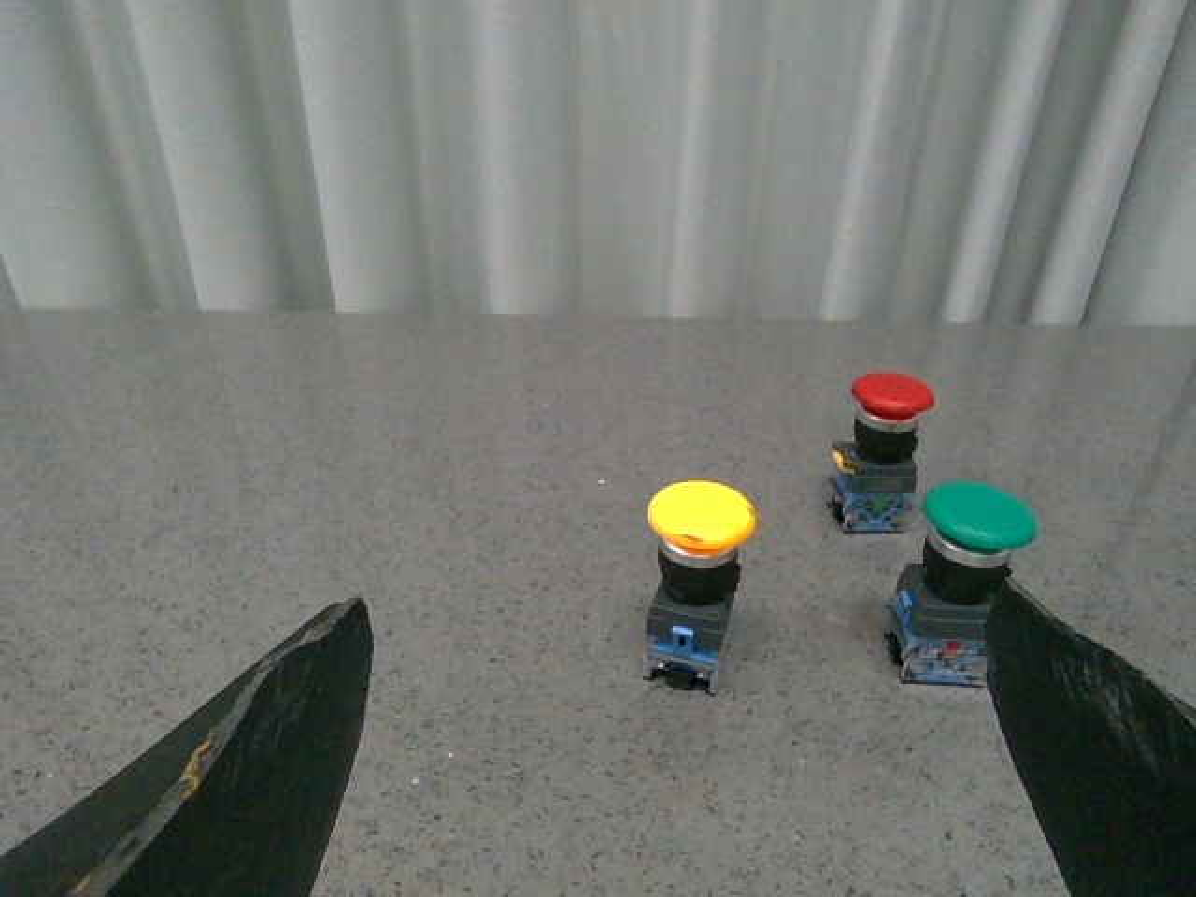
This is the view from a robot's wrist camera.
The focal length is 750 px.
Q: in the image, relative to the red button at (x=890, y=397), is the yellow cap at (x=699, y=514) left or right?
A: Left
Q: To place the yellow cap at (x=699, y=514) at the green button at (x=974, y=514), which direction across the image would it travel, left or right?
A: Right
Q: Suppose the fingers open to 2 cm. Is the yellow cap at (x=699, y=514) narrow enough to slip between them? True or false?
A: False
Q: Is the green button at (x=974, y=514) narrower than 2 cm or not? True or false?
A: False
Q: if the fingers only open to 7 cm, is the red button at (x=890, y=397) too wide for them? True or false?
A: False
